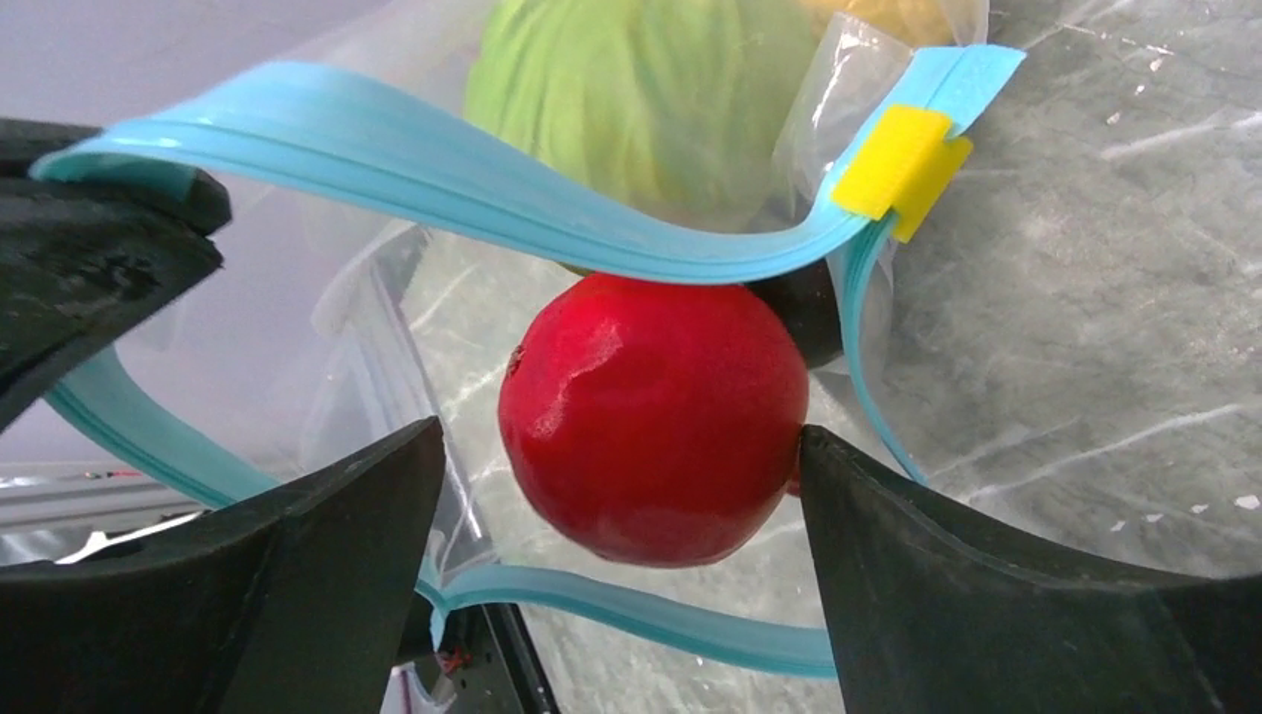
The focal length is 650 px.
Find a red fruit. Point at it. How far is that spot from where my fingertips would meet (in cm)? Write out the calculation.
Where the fingertips would meet: pixel (617, 435), depth ≈ 14.9 cm
Red fruit: pixel (655, 387), depth ≈ 12.6 cm
Forward = object depth - fingertip depth = 12.6 - 14.9 = -2.3 cm
Right of the fingertips ≈ 0.8 cm
Down from the fingertips ≈ -1.2 cm
Straight-line distance = √(forward² + right² + down²) = √((-2.3)² + 0.8² + (-1.2)²) = 2.7 cm
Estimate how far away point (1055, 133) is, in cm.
19.8
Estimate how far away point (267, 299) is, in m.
0.55
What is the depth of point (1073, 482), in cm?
19.3
